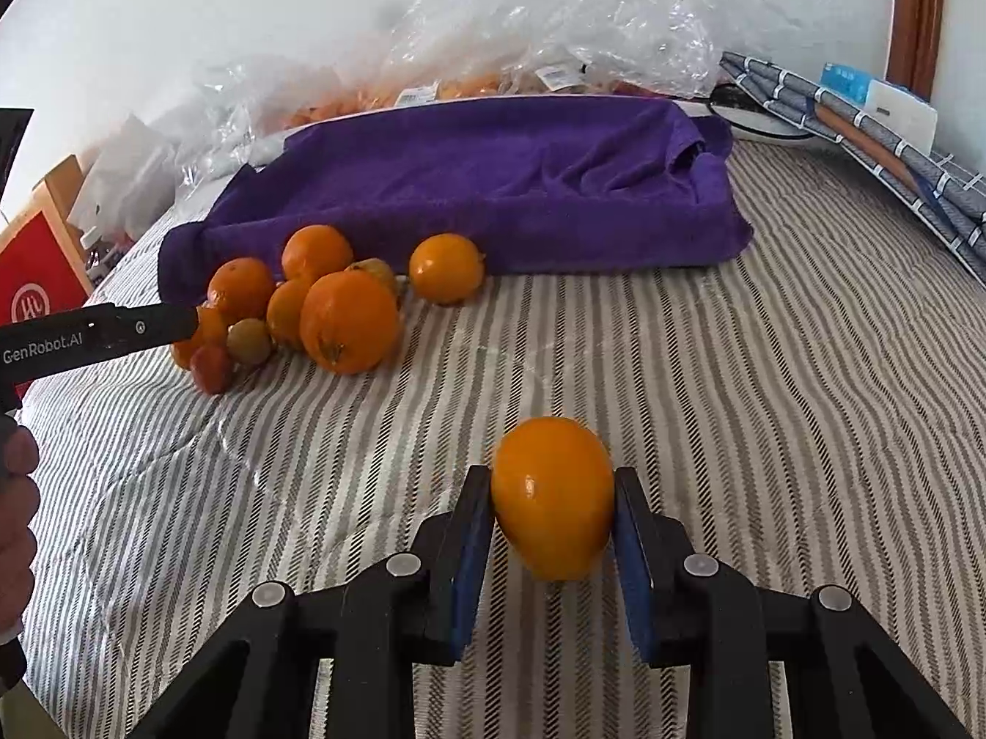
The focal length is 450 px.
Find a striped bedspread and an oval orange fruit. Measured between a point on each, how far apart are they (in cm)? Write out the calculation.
Striped bedspread: pixel (863, 420), depth ≈ 14.9 cm
Oval orange fruit: pixel (553, 469), depth ≈ 10.4 cm
Difference in the image plane ≈ 12.5 cm
Depth difference = 14.9 − 10.4 = 4.5 cm
Distance = √(difference in the image plane² + depth difference²) = √(12.5² + 4.5²) = 13.3 cm
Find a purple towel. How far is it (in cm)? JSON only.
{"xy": [565, 182], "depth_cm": 26.8}
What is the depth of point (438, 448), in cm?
15.3
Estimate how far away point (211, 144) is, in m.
0.336
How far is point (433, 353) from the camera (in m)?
0.186
